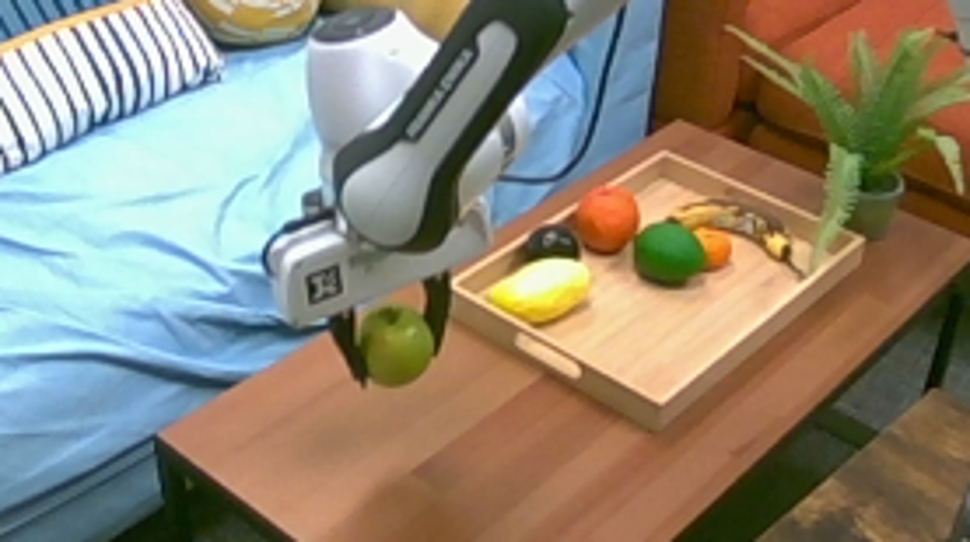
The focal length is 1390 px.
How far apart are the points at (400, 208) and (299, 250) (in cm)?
18.0
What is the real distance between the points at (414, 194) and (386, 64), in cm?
13.2
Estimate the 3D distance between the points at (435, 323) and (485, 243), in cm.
9.0
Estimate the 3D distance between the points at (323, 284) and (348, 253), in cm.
3.3
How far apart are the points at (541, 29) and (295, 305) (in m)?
0.38
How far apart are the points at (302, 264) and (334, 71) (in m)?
0.17
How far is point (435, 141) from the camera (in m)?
0.95
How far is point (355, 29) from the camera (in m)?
1.05
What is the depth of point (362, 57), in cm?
104.9
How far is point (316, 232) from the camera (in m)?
1.15
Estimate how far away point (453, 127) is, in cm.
94.5
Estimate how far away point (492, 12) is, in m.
0.90
